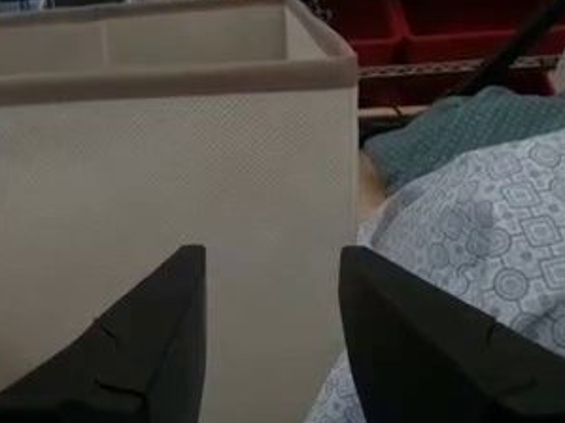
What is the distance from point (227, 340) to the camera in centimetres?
23.7

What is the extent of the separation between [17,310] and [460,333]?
20.0 cm

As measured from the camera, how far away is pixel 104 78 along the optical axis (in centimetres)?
19.8

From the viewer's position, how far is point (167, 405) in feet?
0.224

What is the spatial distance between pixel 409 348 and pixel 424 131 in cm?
54.8

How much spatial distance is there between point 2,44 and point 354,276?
42.7cm

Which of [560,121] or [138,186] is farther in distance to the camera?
[560,121]

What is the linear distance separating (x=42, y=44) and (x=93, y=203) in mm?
281

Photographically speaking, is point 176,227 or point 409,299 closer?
point 409,299

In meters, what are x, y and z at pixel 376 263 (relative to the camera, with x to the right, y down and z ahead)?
(0.015, 0.008, 0.100)

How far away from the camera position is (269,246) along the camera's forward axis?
221mm

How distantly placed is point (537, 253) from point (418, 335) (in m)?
0.076

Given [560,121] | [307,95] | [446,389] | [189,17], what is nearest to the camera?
[446,389]

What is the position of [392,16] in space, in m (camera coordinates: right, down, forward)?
(0.356, -0.644, 2.012)

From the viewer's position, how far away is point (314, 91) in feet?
0.646

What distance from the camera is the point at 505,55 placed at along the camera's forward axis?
0.733 metres

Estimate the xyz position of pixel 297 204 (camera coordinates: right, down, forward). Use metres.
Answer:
(0.005, -0.003, 0.214)

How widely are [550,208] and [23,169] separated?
0.165 m

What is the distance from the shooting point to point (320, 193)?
0.697ft

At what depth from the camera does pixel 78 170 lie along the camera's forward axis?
0.209 meters

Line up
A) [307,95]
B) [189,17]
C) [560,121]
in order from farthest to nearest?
[560,121]
[189,17]
[307,95]

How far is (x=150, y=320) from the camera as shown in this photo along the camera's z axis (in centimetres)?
7.6

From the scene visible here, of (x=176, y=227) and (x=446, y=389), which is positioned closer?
(x=446, y=389)
